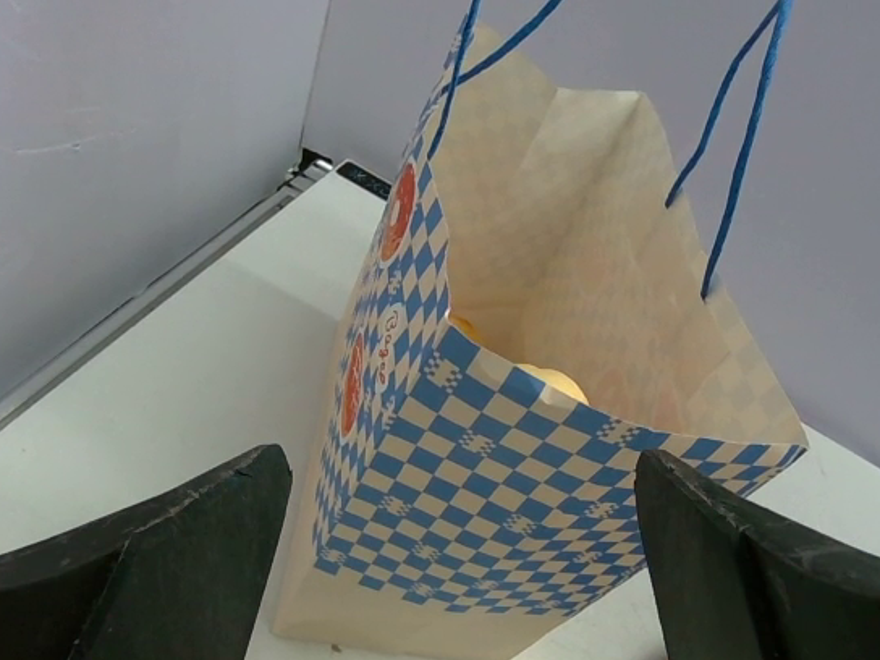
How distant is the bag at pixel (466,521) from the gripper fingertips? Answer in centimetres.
13
